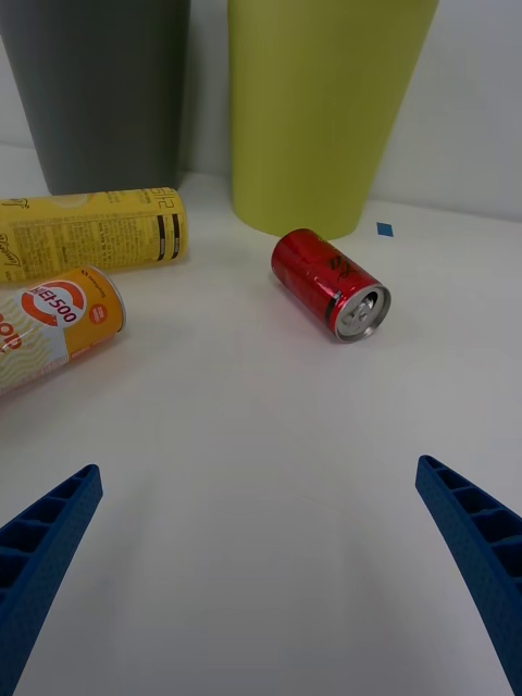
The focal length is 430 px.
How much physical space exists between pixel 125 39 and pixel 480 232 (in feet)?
1.53

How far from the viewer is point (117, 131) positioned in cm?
43.9

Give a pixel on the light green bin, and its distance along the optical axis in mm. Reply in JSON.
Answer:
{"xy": [326, 109], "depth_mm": 384}

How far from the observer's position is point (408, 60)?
0.38m

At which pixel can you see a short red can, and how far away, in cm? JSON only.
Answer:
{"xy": [331, 283], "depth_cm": 32.4}

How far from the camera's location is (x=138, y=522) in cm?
21.2

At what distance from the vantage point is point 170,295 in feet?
1.20

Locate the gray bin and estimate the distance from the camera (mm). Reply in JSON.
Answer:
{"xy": [109, 87], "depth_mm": 406}

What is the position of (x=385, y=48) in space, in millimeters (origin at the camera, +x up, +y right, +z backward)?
(254, 107, -356)

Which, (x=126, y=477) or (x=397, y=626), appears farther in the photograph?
(x=126, y=477)

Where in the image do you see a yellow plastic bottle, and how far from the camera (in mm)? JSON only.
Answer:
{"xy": [92, 226], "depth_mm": 341}

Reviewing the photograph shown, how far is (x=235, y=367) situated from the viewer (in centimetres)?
30.6

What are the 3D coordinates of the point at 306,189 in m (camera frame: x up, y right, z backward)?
(0.165, 0.048, -0.440)

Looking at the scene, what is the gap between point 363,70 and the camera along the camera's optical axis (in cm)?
36.4

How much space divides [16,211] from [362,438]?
0.30 metres

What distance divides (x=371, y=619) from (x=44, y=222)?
0.34 metres

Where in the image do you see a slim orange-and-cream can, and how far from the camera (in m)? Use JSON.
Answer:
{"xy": [54, 326], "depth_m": 0.254}

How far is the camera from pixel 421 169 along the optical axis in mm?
572

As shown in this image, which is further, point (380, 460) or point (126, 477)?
point (380, 460)

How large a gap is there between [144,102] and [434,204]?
1.338 ft

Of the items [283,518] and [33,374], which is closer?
[283,518]

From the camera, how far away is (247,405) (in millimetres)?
280
